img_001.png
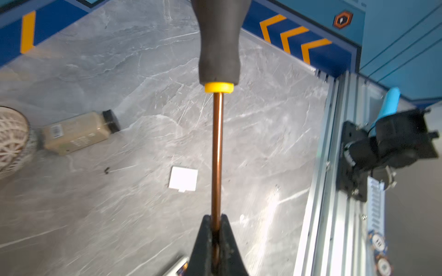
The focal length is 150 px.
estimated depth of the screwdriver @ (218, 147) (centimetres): 7.6
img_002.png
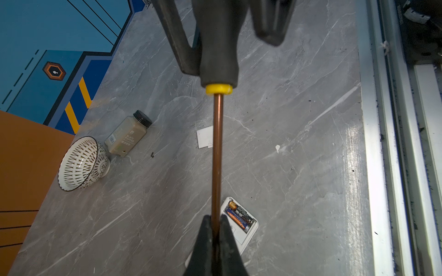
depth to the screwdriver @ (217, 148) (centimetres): 7.7
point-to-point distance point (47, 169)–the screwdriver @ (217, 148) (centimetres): 58.5
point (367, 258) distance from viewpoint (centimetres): 19.3
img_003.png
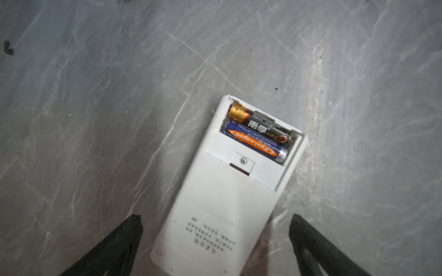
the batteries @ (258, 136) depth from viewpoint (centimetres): 10.1
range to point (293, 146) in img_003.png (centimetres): 9.6
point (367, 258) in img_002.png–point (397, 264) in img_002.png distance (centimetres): 3.2
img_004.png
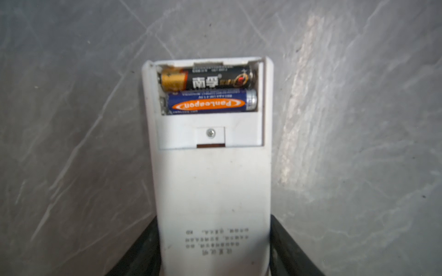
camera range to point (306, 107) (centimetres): 8.7
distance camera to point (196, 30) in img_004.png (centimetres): 8.3
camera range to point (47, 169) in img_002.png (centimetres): 42.5
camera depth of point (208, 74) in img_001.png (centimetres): 6.7
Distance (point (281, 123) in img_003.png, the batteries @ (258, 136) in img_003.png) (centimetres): 1.7
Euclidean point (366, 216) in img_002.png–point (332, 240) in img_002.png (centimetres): 5.4
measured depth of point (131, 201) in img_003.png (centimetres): 12.7
